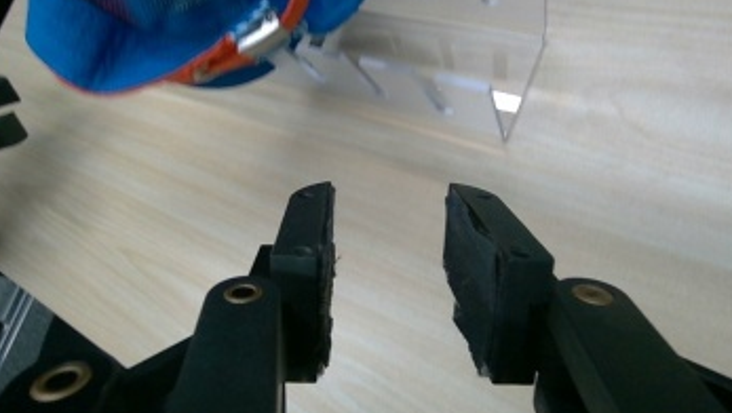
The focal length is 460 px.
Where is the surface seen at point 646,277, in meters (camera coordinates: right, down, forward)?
(0.129, 0.032, 0.216)

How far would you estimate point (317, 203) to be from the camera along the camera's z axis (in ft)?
0.304

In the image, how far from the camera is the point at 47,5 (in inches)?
7.47

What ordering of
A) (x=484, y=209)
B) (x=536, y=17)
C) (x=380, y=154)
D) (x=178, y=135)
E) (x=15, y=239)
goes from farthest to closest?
(x=15, y=239), (x=178, y=135), (x=380, y=154), (x=536, y=17), (x=484, y=209)

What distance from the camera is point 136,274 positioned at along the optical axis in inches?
12.92

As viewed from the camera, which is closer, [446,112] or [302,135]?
[446,112]

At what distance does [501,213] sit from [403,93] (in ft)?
0.547

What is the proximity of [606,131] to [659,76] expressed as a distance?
0.120 ft

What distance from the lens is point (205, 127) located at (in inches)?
13.16

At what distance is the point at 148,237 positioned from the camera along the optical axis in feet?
1.089

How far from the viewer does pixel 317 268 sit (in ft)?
0.241

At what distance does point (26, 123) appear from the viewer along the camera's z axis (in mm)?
419

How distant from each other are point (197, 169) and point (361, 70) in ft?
0.527

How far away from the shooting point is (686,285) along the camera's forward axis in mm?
209

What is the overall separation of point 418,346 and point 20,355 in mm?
1294

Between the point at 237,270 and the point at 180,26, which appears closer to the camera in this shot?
the point at 180,26

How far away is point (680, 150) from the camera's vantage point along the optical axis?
8.70 inches

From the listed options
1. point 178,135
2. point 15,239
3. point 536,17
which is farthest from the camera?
point 15,239

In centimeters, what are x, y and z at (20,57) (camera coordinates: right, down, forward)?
(-35.4, -15.2, 44.8)

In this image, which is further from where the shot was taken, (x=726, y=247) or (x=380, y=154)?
(x=380, y=154)

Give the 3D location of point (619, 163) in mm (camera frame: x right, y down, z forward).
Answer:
(125, -22, 229)

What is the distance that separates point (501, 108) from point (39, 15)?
0.754 feet

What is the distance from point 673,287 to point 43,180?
1.522 feet
